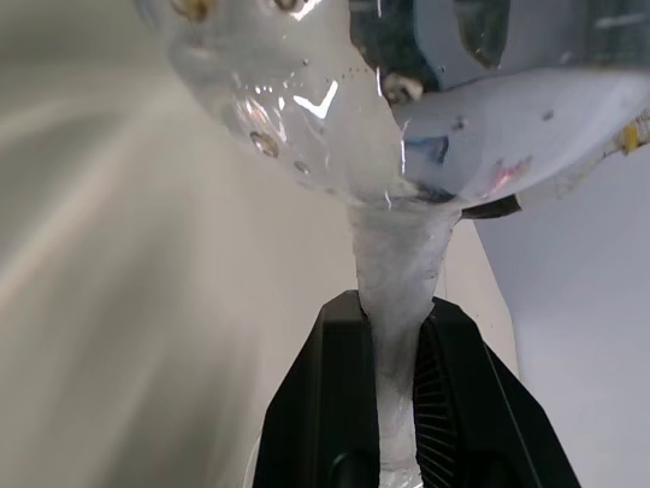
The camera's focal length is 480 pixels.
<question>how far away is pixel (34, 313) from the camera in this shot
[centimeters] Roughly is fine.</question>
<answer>Around 9 cm.</answer>
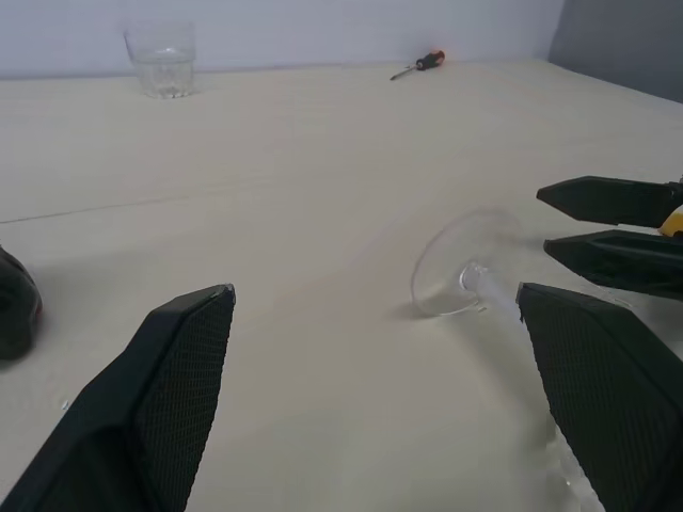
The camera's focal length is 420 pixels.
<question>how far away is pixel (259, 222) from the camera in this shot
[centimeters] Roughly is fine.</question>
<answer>Around 30 cm.</answer>
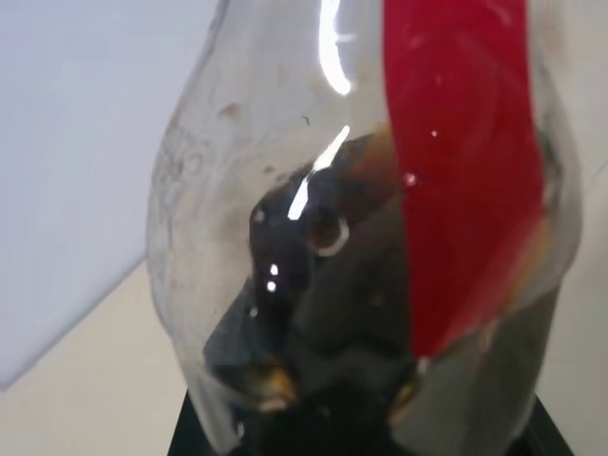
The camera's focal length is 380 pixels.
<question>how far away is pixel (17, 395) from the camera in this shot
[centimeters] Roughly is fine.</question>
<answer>Around 45 cm.</answer>
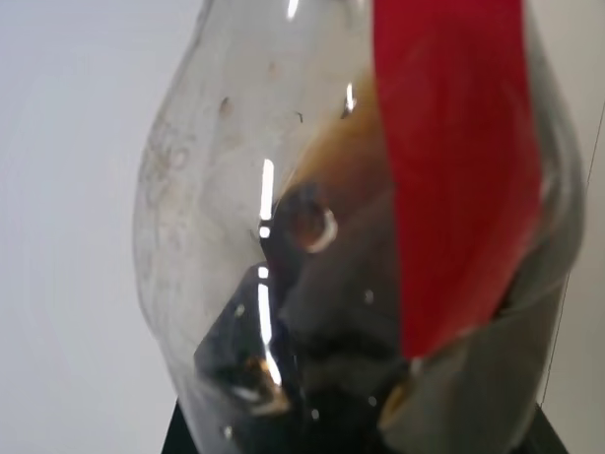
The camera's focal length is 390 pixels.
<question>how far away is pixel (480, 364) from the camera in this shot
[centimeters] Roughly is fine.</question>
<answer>Around 7 cm.</answer>
